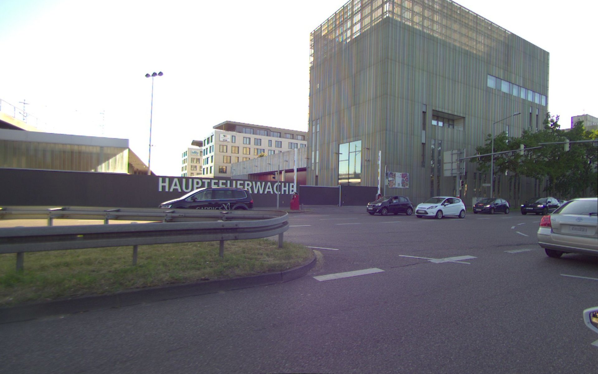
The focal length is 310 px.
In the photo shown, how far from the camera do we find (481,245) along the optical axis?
846 centimetres

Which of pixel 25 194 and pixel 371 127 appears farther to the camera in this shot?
pixel 371 127

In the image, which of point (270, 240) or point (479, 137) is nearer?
point (270, 240)

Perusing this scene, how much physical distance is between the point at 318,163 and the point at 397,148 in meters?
13.9

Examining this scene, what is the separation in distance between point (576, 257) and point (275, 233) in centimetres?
704

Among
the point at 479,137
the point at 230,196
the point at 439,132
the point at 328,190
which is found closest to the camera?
the point at 230,196

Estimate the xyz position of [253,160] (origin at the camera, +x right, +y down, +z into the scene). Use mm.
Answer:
(-11193, -6501, 72213)

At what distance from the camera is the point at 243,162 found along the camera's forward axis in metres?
78.3

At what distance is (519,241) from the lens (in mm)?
9314

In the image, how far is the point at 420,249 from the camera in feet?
24.8

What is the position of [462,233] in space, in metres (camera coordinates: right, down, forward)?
(5.82, 1.53, 11.03)

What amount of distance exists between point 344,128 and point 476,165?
17271mm

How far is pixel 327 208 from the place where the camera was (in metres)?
26.0

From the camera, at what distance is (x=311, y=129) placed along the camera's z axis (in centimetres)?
5010

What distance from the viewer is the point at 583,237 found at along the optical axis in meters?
5.99

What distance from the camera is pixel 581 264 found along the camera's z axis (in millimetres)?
6354

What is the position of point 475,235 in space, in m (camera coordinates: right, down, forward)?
(5.95, 1.51, 10.46)

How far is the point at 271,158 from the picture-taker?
63724 millimetres

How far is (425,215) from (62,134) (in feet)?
81.4

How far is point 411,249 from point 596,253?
3374mm

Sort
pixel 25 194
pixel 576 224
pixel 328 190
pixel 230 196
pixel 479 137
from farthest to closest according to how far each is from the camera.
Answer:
1. pixel 479 137
2. pixel 328 190
3. pixel 25 194
4. pixel 230 196
5. pixel 576 224

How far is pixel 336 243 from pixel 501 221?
40.2 ft

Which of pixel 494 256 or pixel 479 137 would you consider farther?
pixel 479 137
